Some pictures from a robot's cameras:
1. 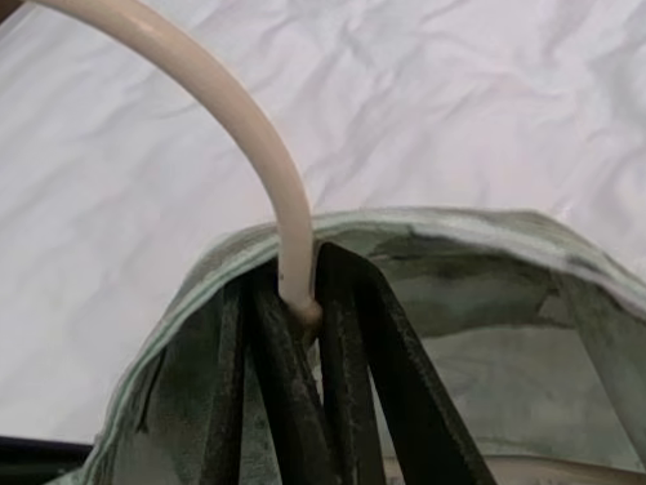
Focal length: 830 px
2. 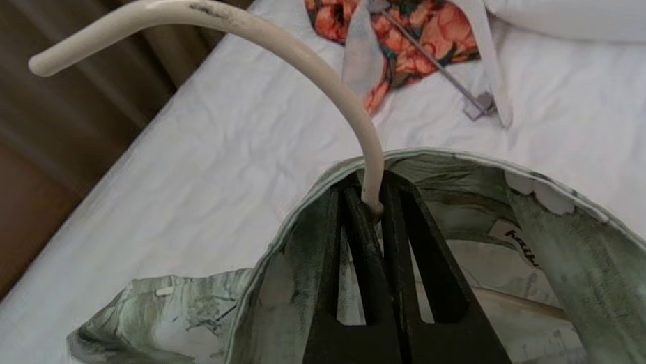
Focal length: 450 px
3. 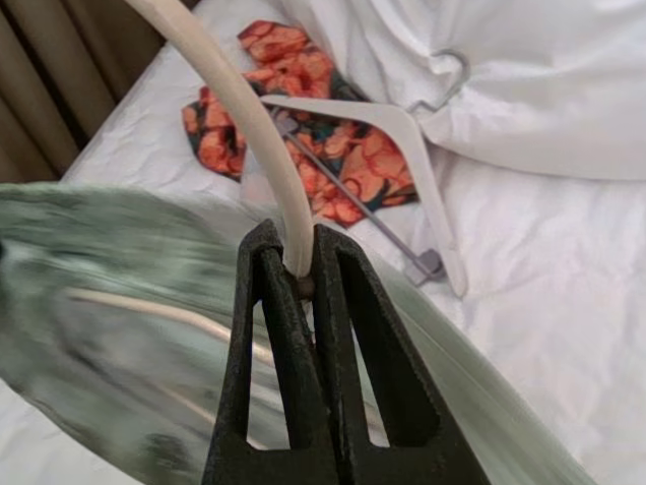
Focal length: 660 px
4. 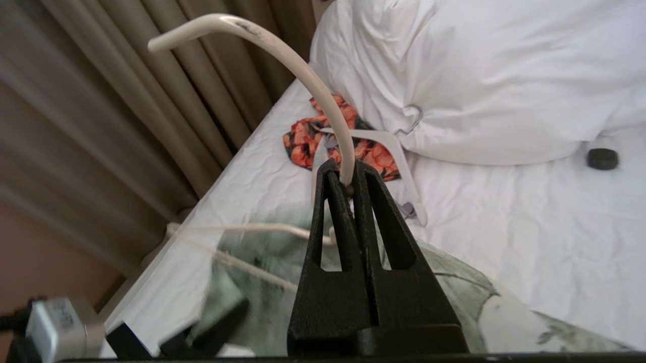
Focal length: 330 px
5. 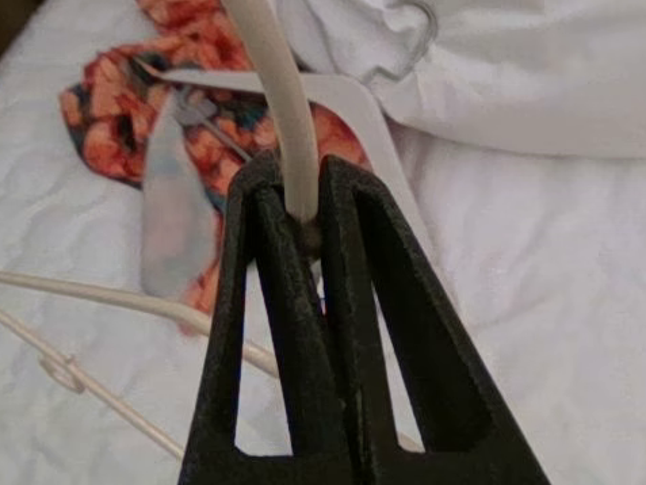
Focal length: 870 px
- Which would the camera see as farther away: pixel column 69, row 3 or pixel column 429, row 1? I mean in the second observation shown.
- Pixel column 69, row 3, by depth.
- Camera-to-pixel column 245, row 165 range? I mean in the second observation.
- Around 82.1 cm.
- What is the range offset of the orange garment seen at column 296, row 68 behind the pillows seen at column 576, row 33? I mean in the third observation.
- Roughly 25.8 cm farther from the camera.
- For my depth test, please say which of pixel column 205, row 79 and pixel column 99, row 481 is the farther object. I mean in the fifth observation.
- Pixel column 205, row 79 lies farther out.
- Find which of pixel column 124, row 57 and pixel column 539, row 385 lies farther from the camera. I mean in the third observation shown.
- pixel column 124, row 57
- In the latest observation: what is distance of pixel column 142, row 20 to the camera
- Around 109.2 cm.
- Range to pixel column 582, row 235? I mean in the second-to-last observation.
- Maybe 68.4 cm.
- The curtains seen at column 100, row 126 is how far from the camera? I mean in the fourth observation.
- Maybe 144.4 cm.
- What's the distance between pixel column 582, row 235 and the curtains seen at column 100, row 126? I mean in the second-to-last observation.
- That's roughly 176.4 cm.
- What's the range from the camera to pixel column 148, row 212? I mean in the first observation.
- The depth is 68.0 cm.
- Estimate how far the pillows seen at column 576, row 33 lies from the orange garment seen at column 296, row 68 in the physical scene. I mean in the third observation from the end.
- That's roughly 42.0 cm.
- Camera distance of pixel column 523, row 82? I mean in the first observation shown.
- It's 66.4 cm away.
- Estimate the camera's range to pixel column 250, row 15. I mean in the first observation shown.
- Pixel column 250, row 15 sits about 76.7 cm away.
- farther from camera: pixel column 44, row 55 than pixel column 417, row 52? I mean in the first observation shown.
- Yes
